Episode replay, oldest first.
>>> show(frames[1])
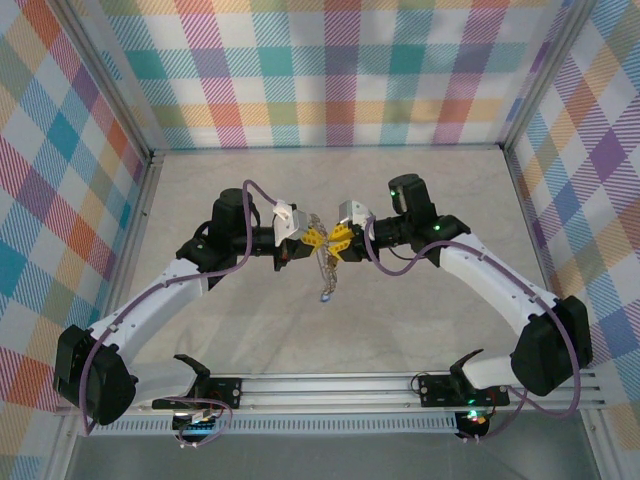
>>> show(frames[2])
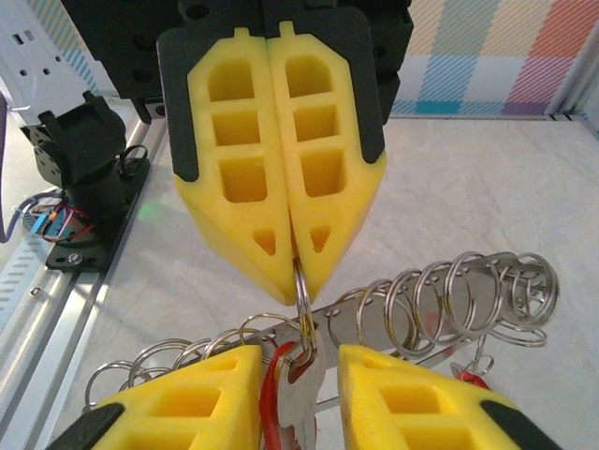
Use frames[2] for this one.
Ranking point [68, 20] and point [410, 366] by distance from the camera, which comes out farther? Point [68, 20] is the more distant one.
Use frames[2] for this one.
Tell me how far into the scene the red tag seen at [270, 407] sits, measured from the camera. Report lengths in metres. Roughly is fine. Looks like 0.08 meters.
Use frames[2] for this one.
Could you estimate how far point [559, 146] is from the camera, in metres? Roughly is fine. 0.59 meters or so.
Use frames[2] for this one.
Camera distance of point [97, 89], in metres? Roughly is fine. I'd say 0.68 meters.
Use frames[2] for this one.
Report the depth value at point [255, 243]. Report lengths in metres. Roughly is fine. 0.09 meters, roughly.
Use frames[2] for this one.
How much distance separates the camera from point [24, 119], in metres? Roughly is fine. That's 0.34 meters.
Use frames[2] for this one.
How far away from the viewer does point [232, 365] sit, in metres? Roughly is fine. 0.08 meters from the camera.
